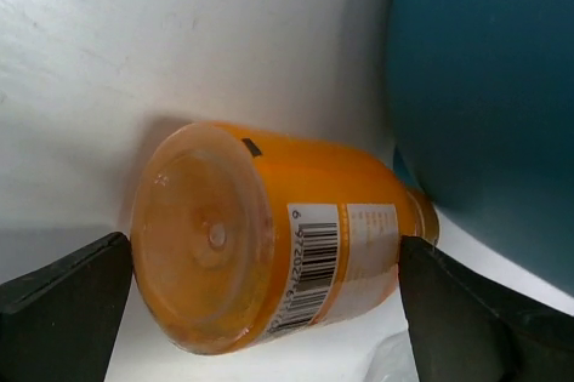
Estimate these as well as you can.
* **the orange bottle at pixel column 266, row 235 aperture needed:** 5.6 cm
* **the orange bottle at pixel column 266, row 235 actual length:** 8.1 cm
